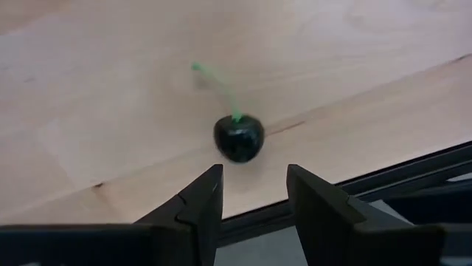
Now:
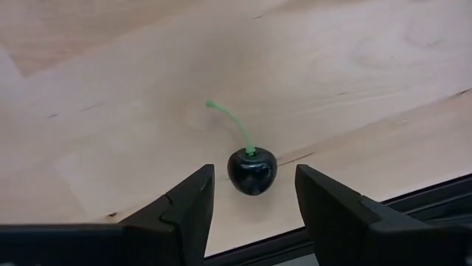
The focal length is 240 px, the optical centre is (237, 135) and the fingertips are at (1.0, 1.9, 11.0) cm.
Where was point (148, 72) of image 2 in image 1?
[132, 34]
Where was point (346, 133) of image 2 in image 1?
[340, 100]
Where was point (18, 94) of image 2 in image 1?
out of view
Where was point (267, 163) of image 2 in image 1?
[254, 129]
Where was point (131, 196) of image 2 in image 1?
[118, 166]
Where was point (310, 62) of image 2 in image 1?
[302, 25]
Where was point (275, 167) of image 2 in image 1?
[262, 135]
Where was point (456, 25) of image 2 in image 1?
out of view
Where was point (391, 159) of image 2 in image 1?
[388, 128]
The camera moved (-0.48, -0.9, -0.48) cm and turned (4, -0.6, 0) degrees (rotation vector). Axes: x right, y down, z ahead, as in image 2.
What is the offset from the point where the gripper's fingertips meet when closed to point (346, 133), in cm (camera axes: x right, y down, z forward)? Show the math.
Match in image 1: (340, 100)
Lens distortion: small
With the camera's turn undone = (340, 100) rotated by (-4, 0.6, 0) degrees = (342, 117)
Disparity in y = 117 − 133 = -16 px
Pixels from centre = 117 − 135 = -18 px
Depth = (focal length × move down − pixels from centre × move ahead) ÷ disparity = (240 × (-0.9) − (-18) × (-0.48)) ÷ (-16) = (-216 − 8.64) ÷ (-16) = -224.64 ÷ (-16) = 14.0 cm
Right of the camera = (x − centre x) × depth ÷ focal length = (346 − 237) × 14.0 ÷ 240 = 6.4 cm
Down from the camera = (y − centre y) × depth ÷ focal length = (133 − 135) × 14.0 ÷ 240 = -0.1 cm
From the fingertips = (right, down, depth) − fingertips = (6.4, -0.1, 14.0) − (1.0, 1.9, 11.0) = (5.4, -2.0, 3.0) cm
If I closed now, would that point be between the fingertips? no
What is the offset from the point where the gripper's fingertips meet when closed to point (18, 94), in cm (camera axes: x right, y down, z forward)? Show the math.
Match in image 1: out of view, so can't triangulate
Estimated depth ≈ 13.0 cm
Right of the camera ≈ -12.1 cm
Down from the camera ≈ -2.2 cm
From the fingertips = (right, down, depth) − fingertips = (-12.1, -2.2, 13.0) − (1.0, 1.9, 11.0) = (-13.1, -4.1, 2.0) cm
If I closed now, would that point be between the fingertips? no
